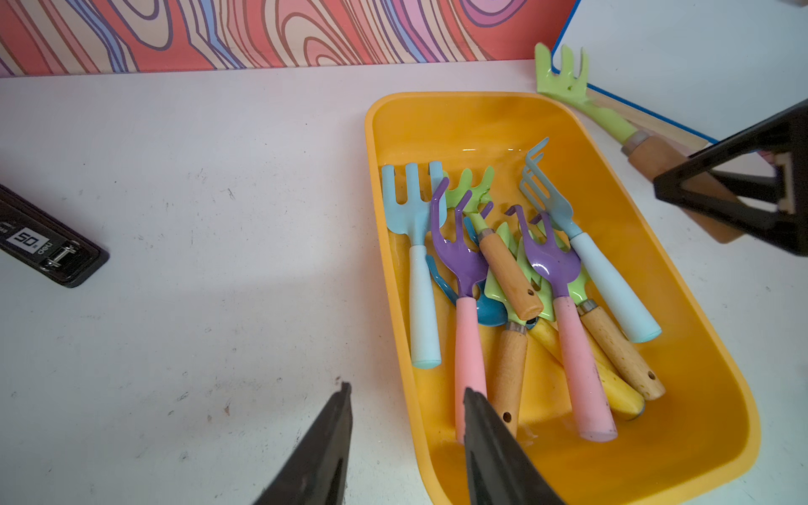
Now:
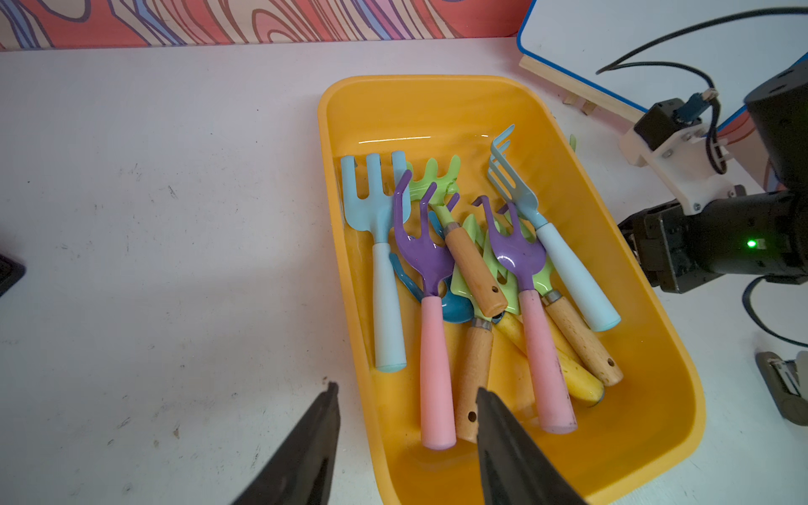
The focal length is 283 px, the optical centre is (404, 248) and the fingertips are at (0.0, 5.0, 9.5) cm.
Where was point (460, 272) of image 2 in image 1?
[494, 276]
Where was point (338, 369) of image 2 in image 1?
[373, 362]
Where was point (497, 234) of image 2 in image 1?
[531, 241]
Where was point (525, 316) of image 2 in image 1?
[560, 322]
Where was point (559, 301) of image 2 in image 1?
[594, 310]
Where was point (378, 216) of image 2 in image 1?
[415, 221]
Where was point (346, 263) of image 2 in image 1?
[390, 262]
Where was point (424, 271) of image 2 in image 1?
[459, 273]
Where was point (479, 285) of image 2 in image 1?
[514, 287]
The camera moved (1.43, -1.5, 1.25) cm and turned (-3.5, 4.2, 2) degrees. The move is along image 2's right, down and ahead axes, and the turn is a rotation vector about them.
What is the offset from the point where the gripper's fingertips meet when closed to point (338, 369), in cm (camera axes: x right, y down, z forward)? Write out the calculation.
Same point in image 1: (373, 362)
Lens distortion: small
With the camera's turn undone = (373, 362) rotated by (3.5, -4.2, -2) degrees = (356, 345)
Shift in y = 345 − 369 = -24 px
Pixels from centre = 345 − 248 = 97 px
Depth = (focal length × move down − pixels from centre × move ahead) / shift = (283 × (-1.5) − 97 × 1.25) / (-24) = (-424.5 − 121.25) / (-24) = -545.75 / (-24) = 22.7 cm
Right of the camera ≈ -5.4 cm
Down from the camera ≈ 9.1 cm
Offset = (right, down, depth) − fingertips = (-5.4, 9.1, 22.7) − (0.0, 5.0, 9.5) = (-5.4, 4.1, 13.2) cm
Between the fingers? no
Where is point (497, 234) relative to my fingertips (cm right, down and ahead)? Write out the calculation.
Same point in image 1: (531, 241)
Lens distortion: small
With the camera's turn undone = (531, 241) rotated by (3.5, -4.2, -2) degrees = (507, 220)
Shift in y = 220 − 234 = -14 px
Pixels from centre = 220 − 248 = -28 px
Depth = (focal length × move down − pixels from centre × move ahead) / shift = (283 × (-1.5) − (-28) × 1.25) / (-14) = (-424.5 − (-35)) / (-14) = -389.5 / (-14) = 27.8 cm
Right of the camera = (x − centre x) × depth / focal length = (497 − 404) × 27.8 / 283 = 9.1 cm
Down from the camera = (y − centre y) × depth / focal length = (234 − 248) × 27.8 / 283 = -1.4 cm
Offset = (right, down, depth) − fingertips = (9.1, -1.4, 27.8) − (0.0, 5.0, 9.5) = (9.1, -6.4, 18.3) cm
Between the fingers? no
